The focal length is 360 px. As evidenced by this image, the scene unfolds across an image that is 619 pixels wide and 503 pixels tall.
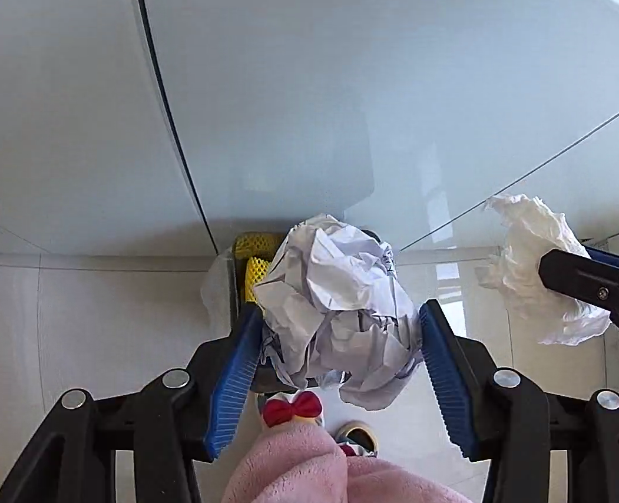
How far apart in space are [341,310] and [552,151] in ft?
1.101

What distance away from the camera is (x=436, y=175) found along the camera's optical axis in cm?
35.2

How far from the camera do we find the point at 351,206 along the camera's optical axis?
441mm

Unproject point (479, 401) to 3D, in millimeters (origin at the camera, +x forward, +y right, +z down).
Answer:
(63, 33, 31)

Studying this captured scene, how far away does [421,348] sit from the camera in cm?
10.1

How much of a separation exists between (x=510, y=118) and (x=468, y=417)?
253 millimetres

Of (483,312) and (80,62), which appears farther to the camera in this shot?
(483,312)

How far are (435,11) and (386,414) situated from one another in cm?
78.2

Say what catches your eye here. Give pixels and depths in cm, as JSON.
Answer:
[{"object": "crumpled white paper ball", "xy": [337, 304], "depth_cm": 8.3}, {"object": "red bow", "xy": [293, 409], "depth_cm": 64.0}]

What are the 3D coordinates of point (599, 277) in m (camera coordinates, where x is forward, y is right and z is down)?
(0.105, 0.108, 0.013)

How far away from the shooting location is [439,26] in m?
0.148

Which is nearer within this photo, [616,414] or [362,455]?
[616,414]

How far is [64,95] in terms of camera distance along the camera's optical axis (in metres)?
0.180

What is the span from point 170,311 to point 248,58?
63.8cm

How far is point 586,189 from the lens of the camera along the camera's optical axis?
1.363ft

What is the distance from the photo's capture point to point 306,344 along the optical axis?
88 millimetres

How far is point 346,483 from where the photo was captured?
0.542 metres

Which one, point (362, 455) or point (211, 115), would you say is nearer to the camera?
point (211, 115)
